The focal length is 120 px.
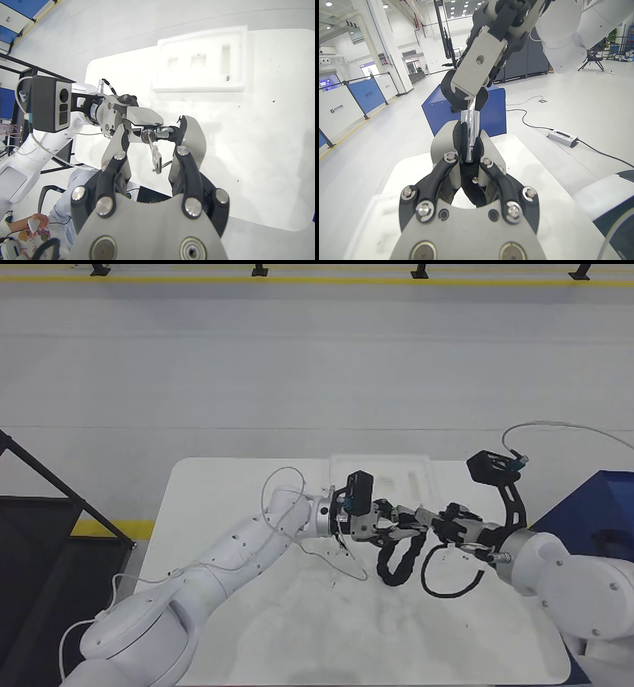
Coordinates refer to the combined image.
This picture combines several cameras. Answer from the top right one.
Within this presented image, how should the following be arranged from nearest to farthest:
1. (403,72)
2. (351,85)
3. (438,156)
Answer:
(438,156), (351,85), (403,72)

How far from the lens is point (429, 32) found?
19.038 feet

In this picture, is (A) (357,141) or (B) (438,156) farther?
(A) (357,141)

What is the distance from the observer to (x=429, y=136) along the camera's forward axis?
193.0 cm

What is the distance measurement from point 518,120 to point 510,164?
1639mm

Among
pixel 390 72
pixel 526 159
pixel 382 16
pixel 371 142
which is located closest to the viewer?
pixel 526 159

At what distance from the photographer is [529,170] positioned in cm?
40.0

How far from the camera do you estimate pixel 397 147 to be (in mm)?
1837

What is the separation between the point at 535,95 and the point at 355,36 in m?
7.07

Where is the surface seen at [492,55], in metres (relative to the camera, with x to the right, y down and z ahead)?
(0.019, -0.063, 0.096)

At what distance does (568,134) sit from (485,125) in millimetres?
1224

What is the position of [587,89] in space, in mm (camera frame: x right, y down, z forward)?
(2558, -932, 2392)

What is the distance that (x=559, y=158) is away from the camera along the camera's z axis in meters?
1.13

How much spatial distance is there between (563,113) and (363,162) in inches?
123.34

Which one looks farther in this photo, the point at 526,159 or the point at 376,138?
the point at 376,138

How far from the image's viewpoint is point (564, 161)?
109.6 cm

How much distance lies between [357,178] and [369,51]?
5379 mm

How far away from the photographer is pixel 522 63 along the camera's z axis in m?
3.64

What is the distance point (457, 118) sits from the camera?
1.963 ft

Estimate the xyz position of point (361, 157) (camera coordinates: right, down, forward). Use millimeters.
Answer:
(-1761, 400, 1815)

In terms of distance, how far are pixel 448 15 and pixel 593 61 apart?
6325mm

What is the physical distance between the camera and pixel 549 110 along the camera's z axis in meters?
1.97

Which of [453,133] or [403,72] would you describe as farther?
[403,72]
